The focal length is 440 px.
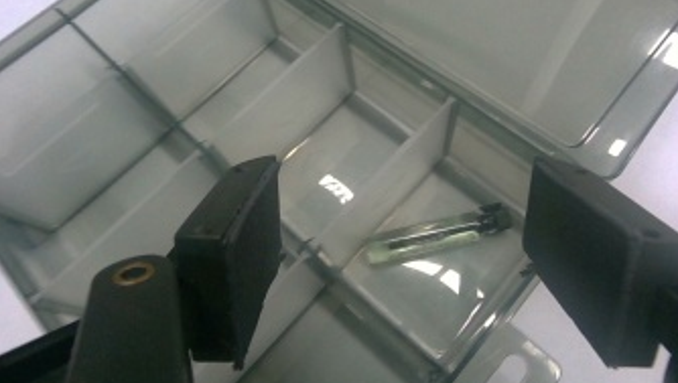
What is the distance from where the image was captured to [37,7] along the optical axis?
0.23m

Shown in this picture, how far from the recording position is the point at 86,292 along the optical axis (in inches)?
5.39

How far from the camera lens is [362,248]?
6.32 inches

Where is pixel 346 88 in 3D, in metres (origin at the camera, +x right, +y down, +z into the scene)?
(0.003, -0.043, 0.180)

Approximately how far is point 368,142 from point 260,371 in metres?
0.09

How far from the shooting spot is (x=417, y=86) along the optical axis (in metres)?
0.15

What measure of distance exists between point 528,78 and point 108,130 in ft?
0.55

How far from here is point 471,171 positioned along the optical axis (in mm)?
167

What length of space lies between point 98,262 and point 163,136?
0.226 ft

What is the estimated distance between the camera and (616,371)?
0.14 meters

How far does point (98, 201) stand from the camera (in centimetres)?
18.5

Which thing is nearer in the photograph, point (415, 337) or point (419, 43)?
point (415, 337)

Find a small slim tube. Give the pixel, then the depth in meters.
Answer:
[435, 230], 0.159 meters

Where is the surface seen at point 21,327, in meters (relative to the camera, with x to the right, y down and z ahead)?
(-0.117, 0.050, 0.172)

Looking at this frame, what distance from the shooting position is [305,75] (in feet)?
0.51

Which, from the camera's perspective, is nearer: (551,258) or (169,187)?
(551,258)

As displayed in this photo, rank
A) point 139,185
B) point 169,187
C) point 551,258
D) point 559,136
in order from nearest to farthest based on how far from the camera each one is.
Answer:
point 551,258 < point 169,187 < point 559,136 < point 139,185

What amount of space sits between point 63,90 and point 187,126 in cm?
5.7
